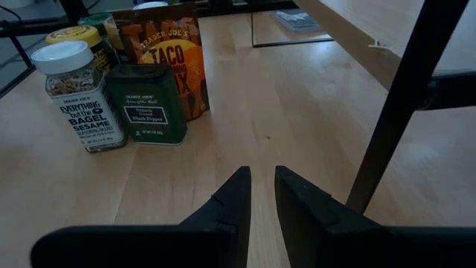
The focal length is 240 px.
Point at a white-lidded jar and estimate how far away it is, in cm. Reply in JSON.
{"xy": [75, 88], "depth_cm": 21.5}
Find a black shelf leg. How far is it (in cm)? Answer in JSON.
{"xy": [442, 12], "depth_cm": 5.4}
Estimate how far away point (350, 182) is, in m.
0.217
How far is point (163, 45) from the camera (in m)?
0.252
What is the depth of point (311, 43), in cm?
46.1
